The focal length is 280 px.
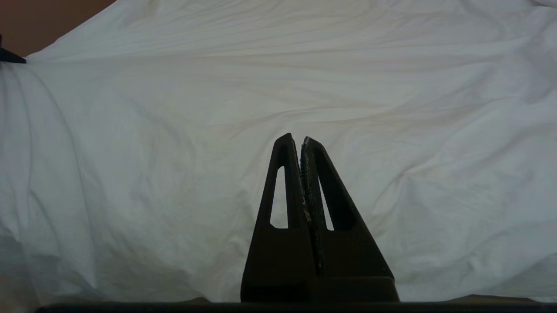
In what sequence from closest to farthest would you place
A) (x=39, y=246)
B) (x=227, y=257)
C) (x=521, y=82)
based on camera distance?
1. (x=227, y=257)
2. (x=39, y=246)
3. (x=521, y=82)

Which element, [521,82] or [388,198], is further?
[521,82]

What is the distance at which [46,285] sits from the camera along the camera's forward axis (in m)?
0.480

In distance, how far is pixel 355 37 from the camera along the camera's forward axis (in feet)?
2.159

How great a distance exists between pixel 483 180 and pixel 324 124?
234 millimetres

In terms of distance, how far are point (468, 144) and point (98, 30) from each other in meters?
0.827

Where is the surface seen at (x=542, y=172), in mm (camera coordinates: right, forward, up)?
(373, 389, -23)

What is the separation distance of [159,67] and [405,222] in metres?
0.491

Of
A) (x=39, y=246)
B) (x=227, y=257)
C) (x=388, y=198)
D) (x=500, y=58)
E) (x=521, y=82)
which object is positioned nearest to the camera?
(x=388, y=198)

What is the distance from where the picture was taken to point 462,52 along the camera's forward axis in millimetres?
598

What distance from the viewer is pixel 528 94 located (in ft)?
1.590

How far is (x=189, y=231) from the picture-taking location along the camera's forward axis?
390 millimetres

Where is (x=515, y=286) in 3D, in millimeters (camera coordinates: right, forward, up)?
(299, 348, -164)

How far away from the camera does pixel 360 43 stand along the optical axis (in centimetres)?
63.7

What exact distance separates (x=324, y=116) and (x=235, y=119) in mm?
141

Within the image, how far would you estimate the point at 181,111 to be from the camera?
0.448m

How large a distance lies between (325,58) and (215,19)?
1.142 feet

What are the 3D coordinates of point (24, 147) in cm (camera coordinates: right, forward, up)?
(-40.1, 43.8, 1.5)

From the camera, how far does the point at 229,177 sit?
39.0 centimetres

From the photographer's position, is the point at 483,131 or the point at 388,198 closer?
the point at 388,198

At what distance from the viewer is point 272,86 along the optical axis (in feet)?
1.627

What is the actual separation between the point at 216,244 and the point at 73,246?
235mm
